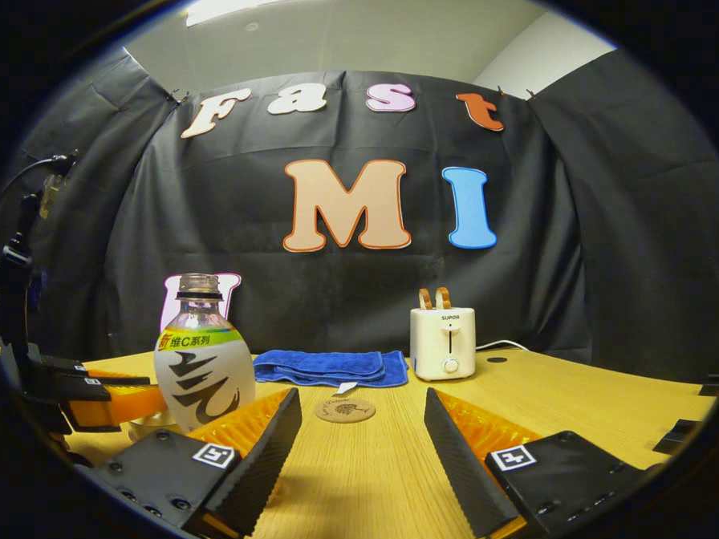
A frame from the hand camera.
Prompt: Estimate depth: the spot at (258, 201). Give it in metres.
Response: It's about 0.752 metres away.

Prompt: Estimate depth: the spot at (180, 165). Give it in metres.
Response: It's about 0.692 metres away.

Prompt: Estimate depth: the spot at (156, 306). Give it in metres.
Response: It's about 0.629 metres away.

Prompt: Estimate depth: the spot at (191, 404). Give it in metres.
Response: It's about 0.110 metres away.

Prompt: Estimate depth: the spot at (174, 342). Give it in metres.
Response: It's about 0.121 metres away.

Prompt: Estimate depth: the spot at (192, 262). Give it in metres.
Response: It's about 0.687 metres away.

